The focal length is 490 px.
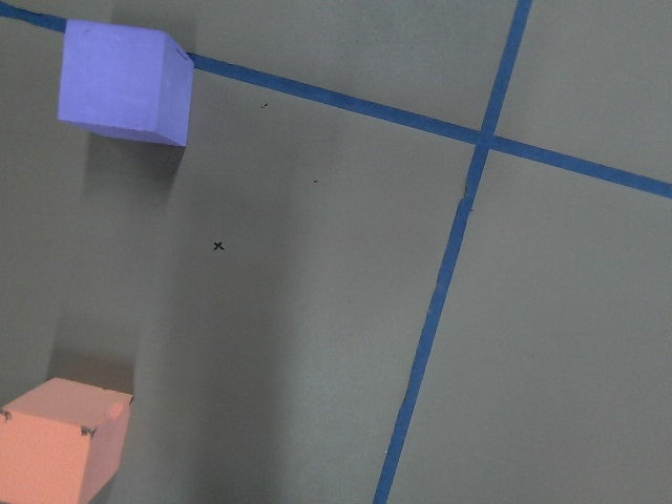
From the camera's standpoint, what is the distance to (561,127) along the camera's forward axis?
351 millimetres

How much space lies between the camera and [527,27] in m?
0.346

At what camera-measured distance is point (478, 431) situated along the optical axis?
364 millimetres

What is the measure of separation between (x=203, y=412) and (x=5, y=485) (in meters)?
0.126

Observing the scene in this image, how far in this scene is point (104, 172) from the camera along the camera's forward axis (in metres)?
0.351

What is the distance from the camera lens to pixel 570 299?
358 mm

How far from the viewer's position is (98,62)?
0.288 meters

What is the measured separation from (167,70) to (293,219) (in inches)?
4.99

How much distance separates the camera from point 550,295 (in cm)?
35.8

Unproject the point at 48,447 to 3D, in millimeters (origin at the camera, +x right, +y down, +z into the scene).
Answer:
(-178, 122, 299)

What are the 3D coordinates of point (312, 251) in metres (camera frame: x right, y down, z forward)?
(-0.018, 0.001, 0.355)

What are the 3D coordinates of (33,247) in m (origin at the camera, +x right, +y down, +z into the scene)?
(-0.222, -0.002, 0.354)

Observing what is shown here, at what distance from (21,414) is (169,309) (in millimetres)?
109

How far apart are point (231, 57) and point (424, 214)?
17.9cm

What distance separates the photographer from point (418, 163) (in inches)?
13.84

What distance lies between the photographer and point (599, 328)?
36.0cm

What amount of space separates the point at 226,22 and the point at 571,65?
9.80 inches

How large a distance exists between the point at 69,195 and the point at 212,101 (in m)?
0.124
